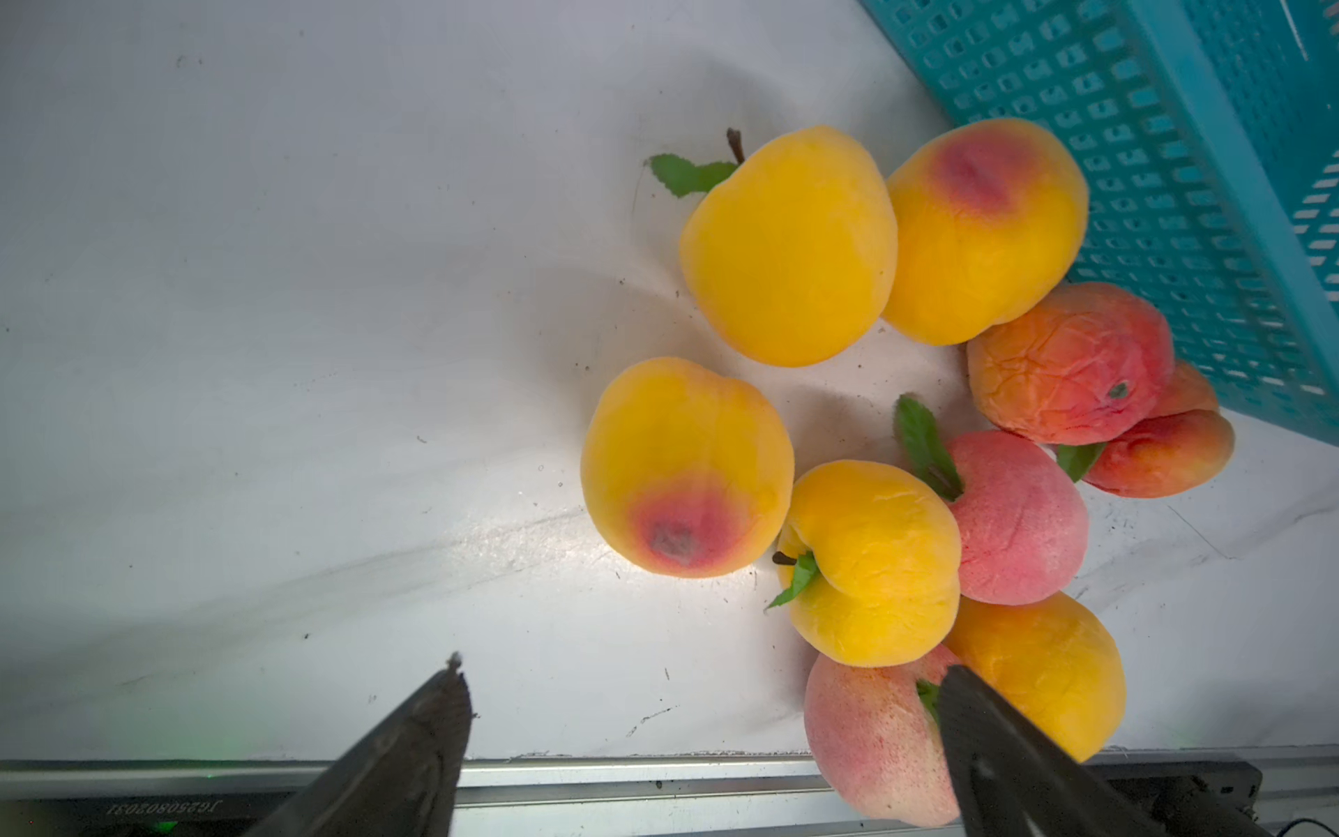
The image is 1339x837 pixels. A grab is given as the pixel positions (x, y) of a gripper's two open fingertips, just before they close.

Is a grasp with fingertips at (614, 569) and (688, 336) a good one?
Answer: Yes

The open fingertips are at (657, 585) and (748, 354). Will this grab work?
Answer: No

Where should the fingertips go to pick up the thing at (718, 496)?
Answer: [[590, 547], [783, 402]]

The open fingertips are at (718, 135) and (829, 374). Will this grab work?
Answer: Yes

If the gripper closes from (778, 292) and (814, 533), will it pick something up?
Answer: No

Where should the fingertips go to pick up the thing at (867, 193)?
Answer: [[752, 115], [801, 394]]

